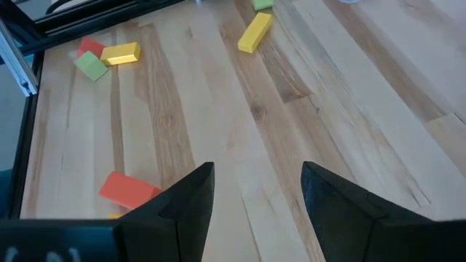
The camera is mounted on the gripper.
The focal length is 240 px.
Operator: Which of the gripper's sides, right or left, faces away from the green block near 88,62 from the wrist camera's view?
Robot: right
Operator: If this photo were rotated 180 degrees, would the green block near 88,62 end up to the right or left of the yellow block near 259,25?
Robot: right
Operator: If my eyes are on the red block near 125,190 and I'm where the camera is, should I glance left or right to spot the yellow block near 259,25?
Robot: right
